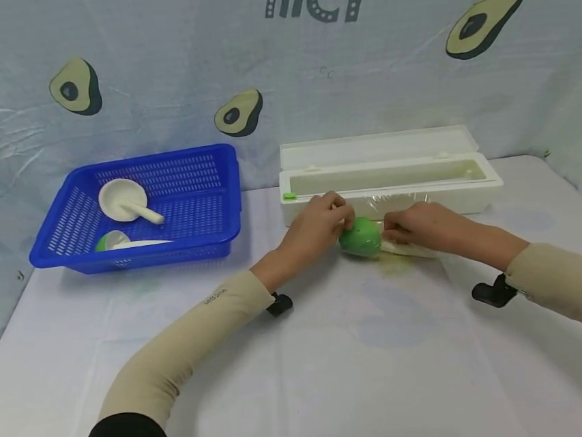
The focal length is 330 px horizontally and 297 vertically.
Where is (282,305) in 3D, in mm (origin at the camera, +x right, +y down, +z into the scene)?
(-13, 139, 472)

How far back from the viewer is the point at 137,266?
0.56 m

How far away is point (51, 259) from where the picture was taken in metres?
0.49

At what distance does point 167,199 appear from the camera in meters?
0.67

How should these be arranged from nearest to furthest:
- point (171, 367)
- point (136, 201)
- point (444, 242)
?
point (171, 367) < point (444, 242) < point (136, 201)

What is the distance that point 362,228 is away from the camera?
526 mm

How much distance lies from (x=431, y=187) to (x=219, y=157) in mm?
376

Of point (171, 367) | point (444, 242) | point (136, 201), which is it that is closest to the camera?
point (171, 367)

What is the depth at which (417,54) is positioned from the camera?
533 mm

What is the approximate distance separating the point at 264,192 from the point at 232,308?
352mm

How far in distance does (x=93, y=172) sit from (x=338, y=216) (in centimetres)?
49.3

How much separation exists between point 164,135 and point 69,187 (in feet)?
0.70

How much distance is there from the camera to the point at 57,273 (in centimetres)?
55.5

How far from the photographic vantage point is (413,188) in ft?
1.79

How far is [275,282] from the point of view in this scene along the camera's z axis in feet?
1.43

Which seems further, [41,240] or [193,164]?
[193,164]

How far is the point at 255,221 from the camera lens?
633 millimetres

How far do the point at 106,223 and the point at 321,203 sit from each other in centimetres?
44.1

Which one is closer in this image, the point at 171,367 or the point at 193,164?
the point at 171,367

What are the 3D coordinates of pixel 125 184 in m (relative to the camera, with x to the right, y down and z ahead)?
(-0.330, -0.075, 0.617)

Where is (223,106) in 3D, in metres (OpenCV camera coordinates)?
(-0.119, -0.216, 0.567)

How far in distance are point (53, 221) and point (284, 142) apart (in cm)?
45.0
